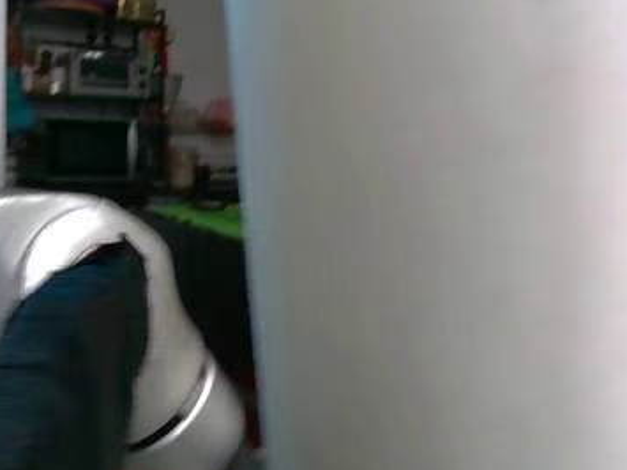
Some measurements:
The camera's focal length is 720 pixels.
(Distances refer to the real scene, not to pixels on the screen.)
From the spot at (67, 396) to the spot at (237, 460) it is 0.27 m.
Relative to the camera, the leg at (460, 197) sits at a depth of 0.05 m.
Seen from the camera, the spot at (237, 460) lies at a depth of 0.32 m.
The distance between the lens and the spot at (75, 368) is 0.07 m.
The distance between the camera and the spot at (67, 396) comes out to 0.07 m.
